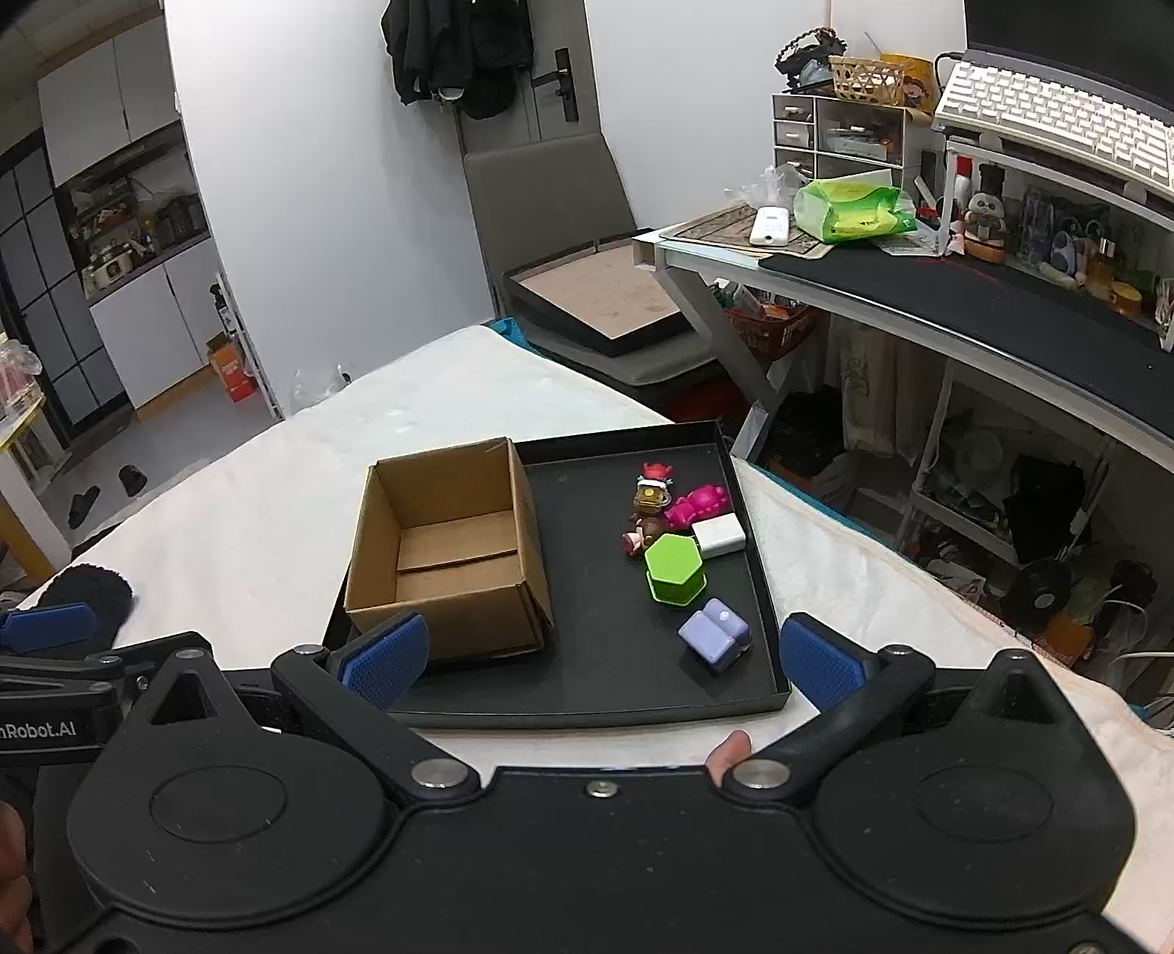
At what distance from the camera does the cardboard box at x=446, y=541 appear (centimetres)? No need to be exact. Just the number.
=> 57
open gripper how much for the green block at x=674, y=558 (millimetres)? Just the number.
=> 49
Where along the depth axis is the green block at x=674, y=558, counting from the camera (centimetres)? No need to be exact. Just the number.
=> 47
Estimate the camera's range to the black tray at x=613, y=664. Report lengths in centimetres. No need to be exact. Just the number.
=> 45
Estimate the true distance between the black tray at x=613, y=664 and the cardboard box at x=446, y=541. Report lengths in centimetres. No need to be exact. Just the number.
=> 23
